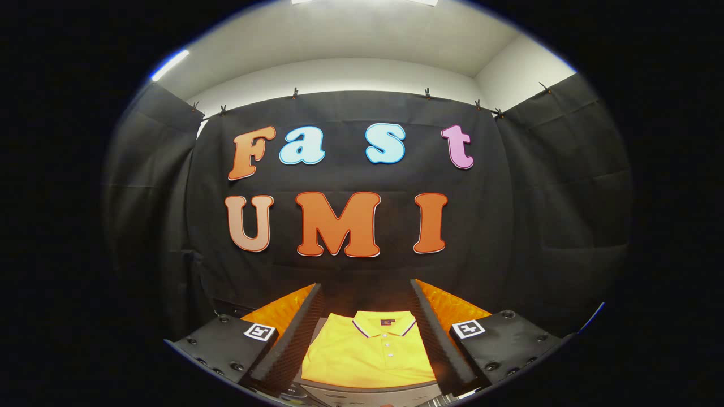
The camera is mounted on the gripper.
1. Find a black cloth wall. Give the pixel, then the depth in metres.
(x=350, y=265), 0.80m
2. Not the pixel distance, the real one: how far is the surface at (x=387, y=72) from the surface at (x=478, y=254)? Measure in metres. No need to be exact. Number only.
1.66
